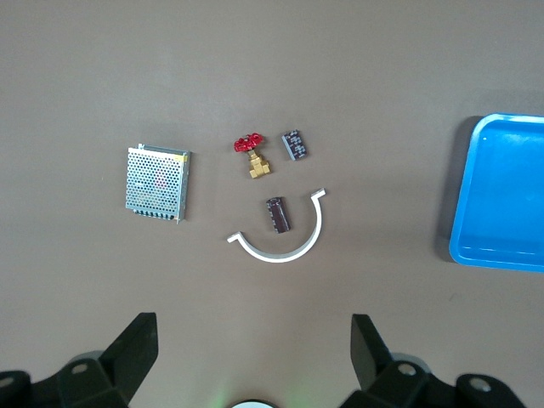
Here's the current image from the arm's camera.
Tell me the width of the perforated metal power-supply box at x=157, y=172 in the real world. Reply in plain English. 107 mm
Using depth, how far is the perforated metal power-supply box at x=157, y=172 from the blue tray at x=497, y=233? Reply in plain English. Just about 626 mm.
